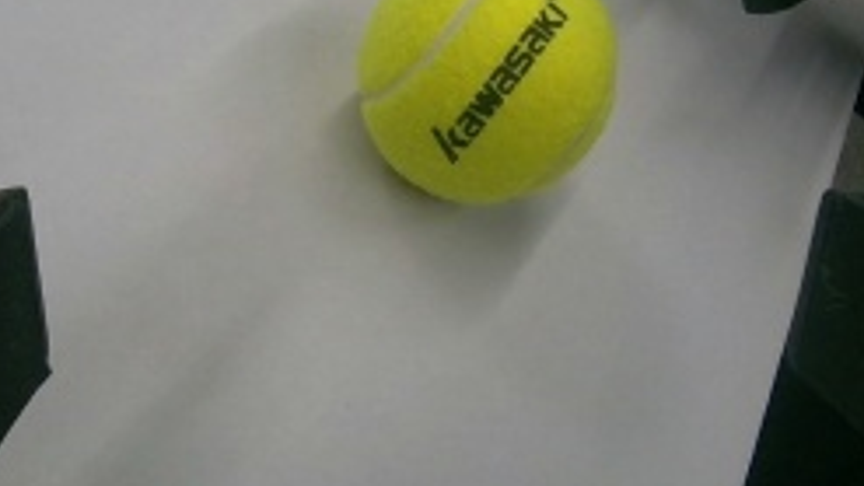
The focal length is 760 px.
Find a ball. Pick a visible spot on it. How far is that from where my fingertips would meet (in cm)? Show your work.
Where the fingertips would meet: at (403, 216), depth ≈ 11.2 cm
Ball: at (487, 71), depth ≈ 17.0 cm
Ahead = object depth - fingertip depth = 17.0 - 11.2 = 5.8 cm
Right of the fingertips ≈ 2.4 cm
Down from the fingertips ≈ -3.1 cm
Total distance = √(ahead² + right² + down²) = √(5.8² + 2.4² + (-3.1)²) = 7.0 cm
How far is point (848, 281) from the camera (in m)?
0.085
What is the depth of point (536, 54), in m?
0.169
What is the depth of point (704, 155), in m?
0.271
